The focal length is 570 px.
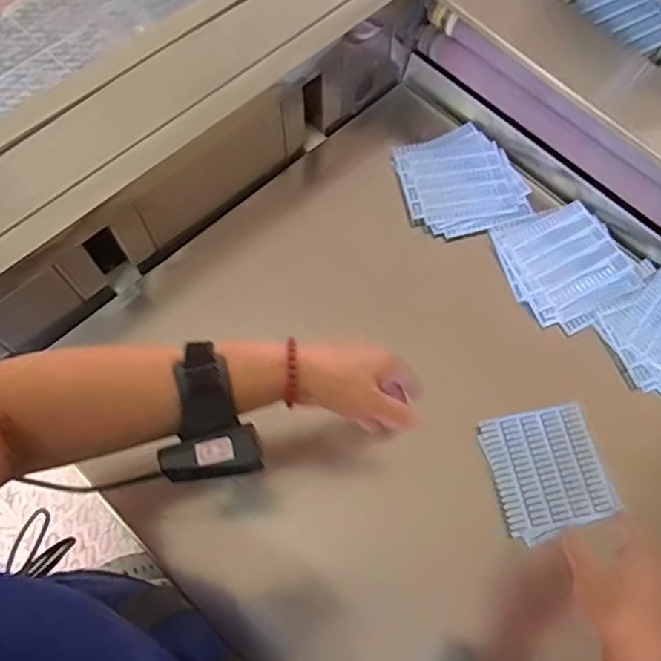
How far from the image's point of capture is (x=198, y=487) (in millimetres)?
672

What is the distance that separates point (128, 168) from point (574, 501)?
51.7 centimetres

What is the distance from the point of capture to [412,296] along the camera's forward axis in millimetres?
952

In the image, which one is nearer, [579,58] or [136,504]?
[136,504]

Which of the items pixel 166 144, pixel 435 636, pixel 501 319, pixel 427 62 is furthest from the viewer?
pixel 501 319

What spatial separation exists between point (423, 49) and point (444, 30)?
45 mm

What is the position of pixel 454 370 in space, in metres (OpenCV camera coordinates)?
(0.217, 0.071, 0.987)

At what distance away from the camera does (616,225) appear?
66.0 cm

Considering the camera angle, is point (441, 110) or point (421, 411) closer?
point (441, 110)

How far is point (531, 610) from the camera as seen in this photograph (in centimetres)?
59.6

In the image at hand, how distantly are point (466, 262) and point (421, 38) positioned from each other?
34.9cm

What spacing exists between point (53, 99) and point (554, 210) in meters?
0.54

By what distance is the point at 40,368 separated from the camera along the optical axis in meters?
0.37

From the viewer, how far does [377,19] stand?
629mm

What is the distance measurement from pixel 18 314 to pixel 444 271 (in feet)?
2.04

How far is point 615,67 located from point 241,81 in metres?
0.51

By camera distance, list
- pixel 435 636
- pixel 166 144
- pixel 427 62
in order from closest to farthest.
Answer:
pixel 166 144
pixel 427 62
pixel 435 636

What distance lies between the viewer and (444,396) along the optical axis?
3.253ft

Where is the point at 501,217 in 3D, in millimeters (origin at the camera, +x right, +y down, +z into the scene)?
(198, -129, 654)

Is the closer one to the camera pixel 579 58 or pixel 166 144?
pixel 166 144

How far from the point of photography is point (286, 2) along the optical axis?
2.082 feet

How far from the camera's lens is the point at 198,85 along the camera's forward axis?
0.57m

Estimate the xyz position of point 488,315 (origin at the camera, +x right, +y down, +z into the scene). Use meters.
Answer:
(0.268, -0.024, 0.955)
